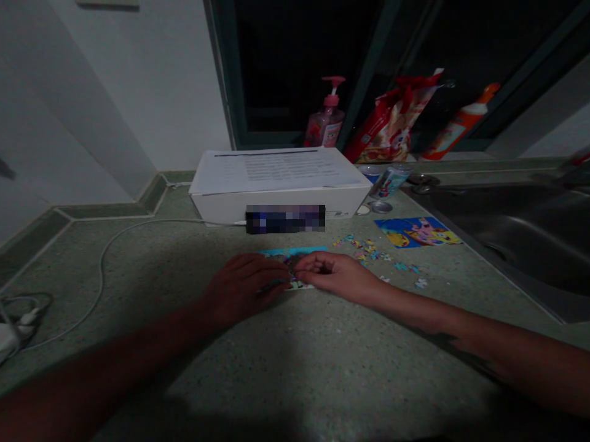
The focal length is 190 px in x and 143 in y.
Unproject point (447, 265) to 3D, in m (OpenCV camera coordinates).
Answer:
(0.284, 0.110, 0.395)

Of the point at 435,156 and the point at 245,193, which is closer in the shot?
the point at 245,193

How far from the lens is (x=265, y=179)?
372 millimetres

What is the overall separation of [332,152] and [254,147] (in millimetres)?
277

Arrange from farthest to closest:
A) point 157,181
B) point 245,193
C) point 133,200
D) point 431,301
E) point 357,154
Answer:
point 357,154 → point 157,181 → point 133,200 → point 245,193 → point 431,301

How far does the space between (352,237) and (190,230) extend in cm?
35.4

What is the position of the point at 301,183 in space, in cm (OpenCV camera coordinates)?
(1.2, -9.4, 36.8)

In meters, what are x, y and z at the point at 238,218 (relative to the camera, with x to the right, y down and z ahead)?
(-0.115, -0.006, 0.378)

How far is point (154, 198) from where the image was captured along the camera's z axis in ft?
1.477

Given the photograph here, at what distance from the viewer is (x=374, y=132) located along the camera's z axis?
0.533 metres

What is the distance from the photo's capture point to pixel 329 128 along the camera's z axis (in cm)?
50.5

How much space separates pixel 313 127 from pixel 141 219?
0.526 m

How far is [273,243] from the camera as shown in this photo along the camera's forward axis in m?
0.394

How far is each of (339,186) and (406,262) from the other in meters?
0.231

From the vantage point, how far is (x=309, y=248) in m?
0.395

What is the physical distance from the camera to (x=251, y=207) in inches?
14.29

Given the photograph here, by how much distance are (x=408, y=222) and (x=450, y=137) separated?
1.300 ft

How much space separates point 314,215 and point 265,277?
21.4cm

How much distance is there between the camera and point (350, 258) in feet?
0.930

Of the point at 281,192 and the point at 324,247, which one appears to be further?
the point at 324,247

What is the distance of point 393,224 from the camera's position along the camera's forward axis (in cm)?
47.2

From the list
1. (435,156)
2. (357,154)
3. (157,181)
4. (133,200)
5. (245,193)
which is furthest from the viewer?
(435,156)

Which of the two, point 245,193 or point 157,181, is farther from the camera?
point 157,181
